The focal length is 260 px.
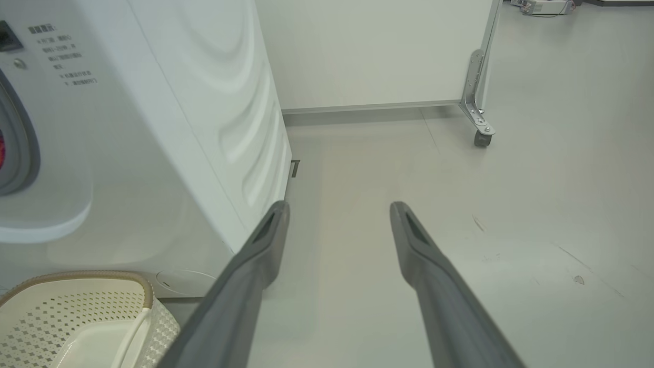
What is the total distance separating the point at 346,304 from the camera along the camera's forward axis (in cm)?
49.3

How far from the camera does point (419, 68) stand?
2.766 feet

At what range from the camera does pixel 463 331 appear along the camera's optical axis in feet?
0.19

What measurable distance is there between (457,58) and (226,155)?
0.79m

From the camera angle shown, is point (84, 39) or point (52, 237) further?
point (52, 237)

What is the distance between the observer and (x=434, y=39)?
0.79 metres

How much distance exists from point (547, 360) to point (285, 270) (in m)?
0.51

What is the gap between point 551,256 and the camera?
52.4 centimetres

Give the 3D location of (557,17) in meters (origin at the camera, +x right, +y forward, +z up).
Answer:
(1.864, 2.047, 1.348)

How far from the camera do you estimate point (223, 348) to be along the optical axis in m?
0.05

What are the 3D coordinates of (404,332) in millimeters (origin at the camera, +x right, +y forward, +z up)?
(140, 442, -270)

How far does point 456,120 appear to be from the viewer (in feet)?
3.15

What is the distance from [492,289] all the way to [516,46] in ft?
5.48

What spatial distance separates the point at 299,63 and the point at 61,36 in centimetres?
71.0

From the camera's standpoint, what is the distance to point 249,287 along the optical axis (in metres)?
0.07

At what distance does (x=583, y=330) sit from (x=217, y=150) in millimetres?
687

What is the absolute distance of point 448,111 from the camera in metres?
1.02

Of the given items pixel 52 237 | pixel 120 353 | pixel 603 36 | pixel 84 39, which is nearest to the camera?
pixel 84 39

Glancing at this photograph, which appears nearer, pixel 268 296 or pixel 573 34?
pixel 268 296

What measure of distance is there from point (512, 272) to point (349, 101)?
69.7cm

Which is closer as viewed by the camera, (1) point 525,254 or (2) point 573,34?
(1) point 525,254

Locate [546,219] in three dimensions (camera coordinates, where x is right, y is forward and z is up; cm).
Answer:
(53.1, 59.6, -8.5)

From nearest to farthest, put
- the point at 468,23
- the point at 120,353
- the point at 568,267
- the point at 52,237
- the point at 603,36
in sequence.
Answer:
the point at 120,353, the point at 52,237, the point at 568,267, the point at 468,23, the point at 603,36
